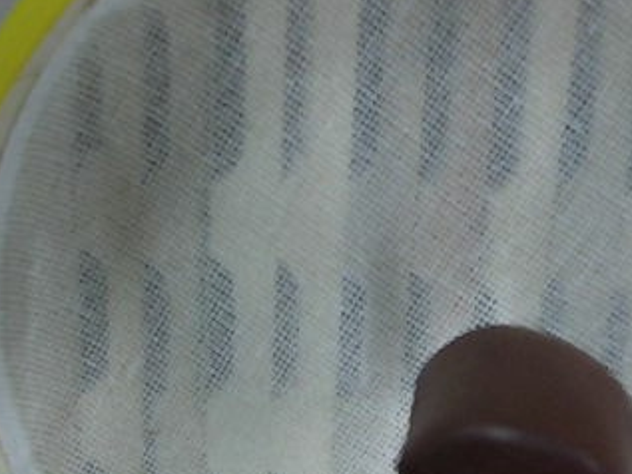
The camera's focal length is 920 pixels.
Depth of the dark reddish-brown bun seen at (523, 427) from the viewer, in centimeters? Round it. ~14cm
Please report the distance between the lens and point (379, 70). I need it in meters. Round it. ~0.18m
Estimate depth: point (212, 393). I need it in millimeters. ~203mm
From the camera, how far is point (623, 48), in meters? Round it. ~0.17m
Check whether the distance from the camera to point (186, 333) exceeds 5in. yes
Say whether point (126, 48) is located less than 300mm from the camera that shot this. yes
